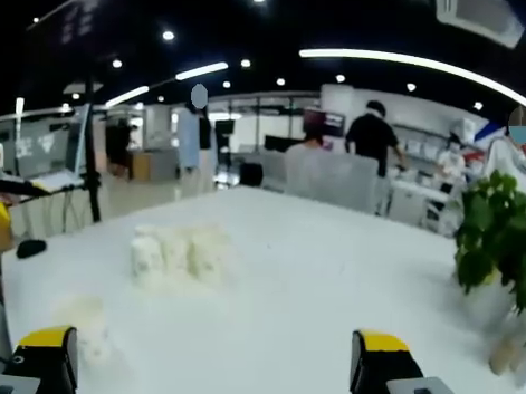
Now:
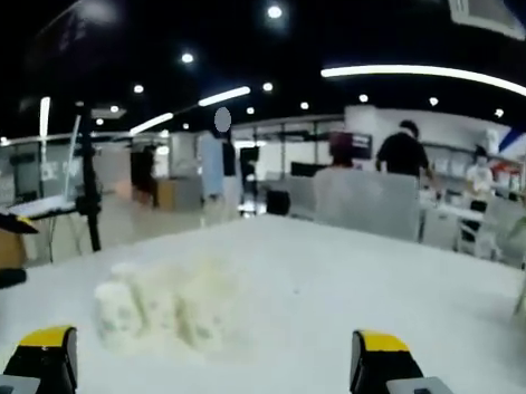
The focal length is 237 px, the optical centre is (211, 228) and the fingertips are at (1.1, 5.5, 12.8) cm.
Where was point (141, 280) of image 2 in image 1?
[161, 236]
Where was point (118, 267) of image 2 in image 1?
[140, 227]
